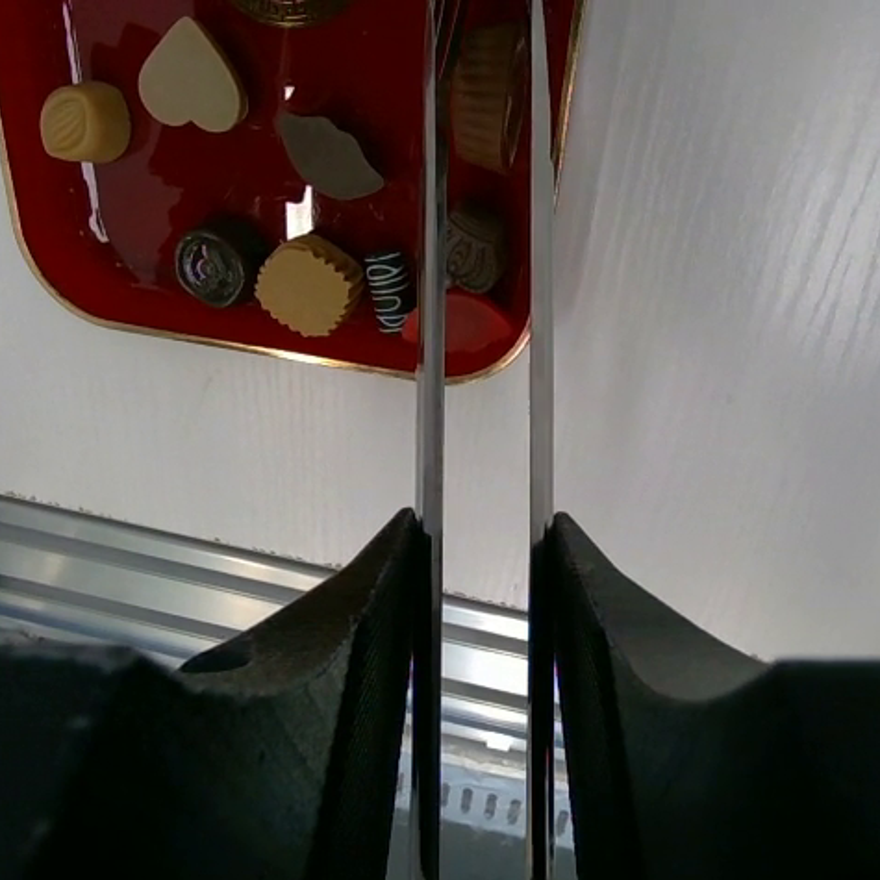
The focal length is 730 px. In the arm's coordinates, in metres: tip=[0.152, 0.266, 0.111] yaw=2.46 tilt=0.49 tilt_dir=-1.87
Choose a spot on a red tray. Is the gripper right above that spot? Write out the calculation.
Red tray: at (100, 226)
Going straight down, the gripper lands at: (547, 378)
Gap right in the image ≈ -0.149 m
Gap up in the image ≈ 0.044 m
Image right, in the arm's axes = (cos(yaw), sin(yaw)) = (cos(2.46), sin(2.46)) = (-0.777, 0.630)
Image up, in the arm's axes = (-sin(yaw), cos(yaw)) = (-0.630, -0.777)
Move = gap right × image right + gap up × image up = -0.149 × (-0.777, 0.630) + 0.044 × (-0.630, -0.777) = (0.088, -0.128) m
Target = tip + move = (0.152, 0.266) + (0.088, -0.128) = (0.240, 0.138) m
Distance to move = √(0.088² + (-0.128)²) = 0.155 m
Lined up (within 0.02 m)? 0.155 ≥ 0.02, so no
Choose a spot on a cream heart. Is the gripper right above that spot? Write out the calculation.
Cream heart: at (188, 84)
Going straight down, the gripper lands at: (547, 378)
Gap right in the image ≈ -0.102 m
Gap up in the image ≈ 0.086 m
Image right, in the arm's axes = (cos(yaw), sin(yaw)) = (cos(2.46), sin(2.46)) = (-0.777, 0.630)
Image up, in the arm's axes = (-sin(yaw), cos(yaw)) = (-0.630, -0.777)
Move = gap right × image right + gap up × image up = -0.102 × (-0.777, 0.630) + 0.086 × (-0.630, -0.777) = (0.025, -0.131) m
Target = tip + move = (0.152, 0.266) + (0.025, -0.131) = (0.177, 0.135) m
Distance to move = √(0.025² + (-0.131)²) = 0.133 m
Lined up (within 0.02 m)? 0.133 ≥ 0.02, so no
